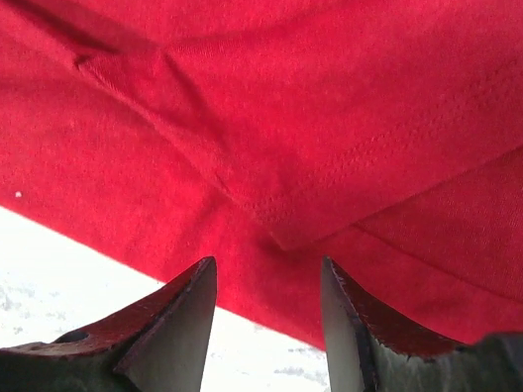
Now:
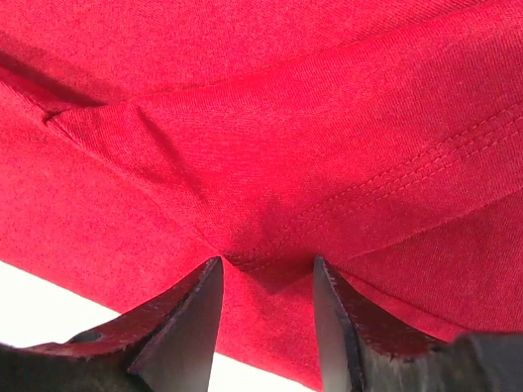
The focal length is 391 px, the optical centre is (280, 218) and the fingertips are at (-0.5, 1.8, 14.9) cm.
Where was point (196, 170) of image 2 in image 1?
[219, 117]
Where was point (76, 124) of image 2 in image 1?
[106, 68]
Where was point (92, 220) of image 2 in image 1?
[113, 173]
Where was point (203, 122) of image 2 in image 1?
[228, 69]
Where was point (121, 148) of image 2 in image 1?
[148, 92]
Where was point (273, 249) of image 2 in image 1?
[290, 201]
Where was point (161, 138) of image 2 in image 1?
[187, 84]
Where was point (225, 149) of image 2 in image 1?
[248, 97]
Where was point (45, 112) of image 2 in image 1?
[76, 55]
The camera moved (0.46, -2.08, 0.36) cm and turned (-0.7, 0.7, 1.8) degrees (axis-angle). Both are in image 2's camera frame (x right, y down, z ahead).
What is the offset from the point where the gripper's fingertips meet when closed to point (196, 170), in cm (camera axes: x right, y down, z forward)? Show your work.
In image 1: (219, 117)
Lens distortion: small
Corrected for the turn = (219, 117) rotated by (0.7, -0.7, -1.8) degrees = (211, 114)
Disparity in y = 114 - 170 = -56 px
Pixels from centre = 114 - 218 = -104 px
Depth = (focal length · move down - pixels from centre · move ahead) / disparity = (391 · (-2.08) - (-104) · 0.36) / (-56) = (-813.28 - (-37.44)) / (-56) = -775.84 / (-56) = 13.9 cm
Right of the camera = (x - centre x) · depth / focal length = (196 - 280) · 13.9 / 391 = -3.0 cm
Down from the camera = (y - centre y) · depth / focal length = (170 - 218) · 13.9 / 391 = -1.7 cm
From the fingertips = (right, down, depth) - fingertips = (-3.0, -1.7, 13.9) - (-0.5, 1.8, 14.9) = (-2.5, -3.5, -1.0) cm
Between the fingers? no
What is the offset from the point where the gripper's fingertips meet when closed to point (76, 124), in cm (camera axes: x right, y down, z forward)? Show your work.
In image 1: (106, 68)
Lens distortion: small
Corrected for the turn = (106, 68) rotated by (0.7, -0.7, -1.8) degrees = (95, 67)
Disparity in y = 67 - 124 = -57 px
Pixels from centre = 67 - 218 = -151 px
Depth = (focal length · move down - pixels from centre · move ahead) / disparity = (391 · (-2.08) - (-151) · 0.36) / (-57) = (-813.28 - (-54.36)) / (-57) = -758.92 / (-57) = 13.3 cm
Right of the camera = (x - centre x) · depth / focal length = (76 - 280) · 13.3 / 391 = -6.9 cm
Down from the camera = (y - centre y) · depth / focal length = (124 - 218) · 13.3 / 391 = -3.2 cm
From the fingertips = (right, down, depth) - fingertips = (-6.9, -3.2, 13.3) - (-0.5, 1.8, 14.9) = (-6.4, -5.0, -1.6) cm
Between the fingers? no
